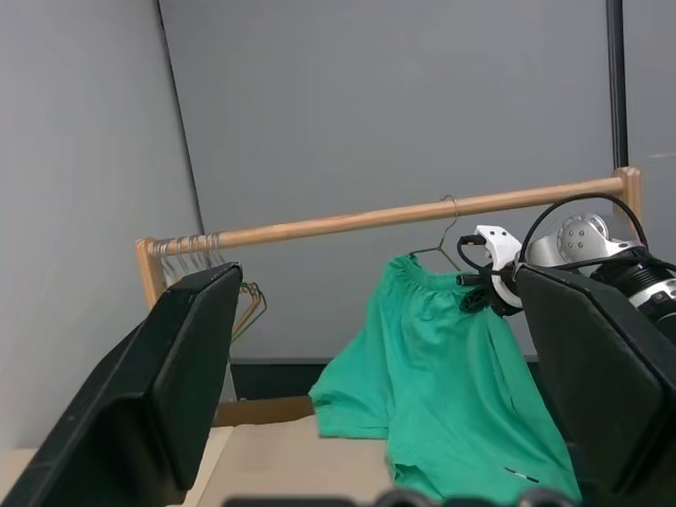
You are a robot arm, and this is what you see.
Can you see the teal-green shorts? Yes or no?
Yes
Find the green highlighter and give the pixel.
I don't see the green highlighter anywhere in the frame.
distance camera point [639, 184]
The depth is 52.5 centimeters.
Which would the camera see as farther away: point [1, 346] or point [210, 305]?
Point [1, 346] is farther.
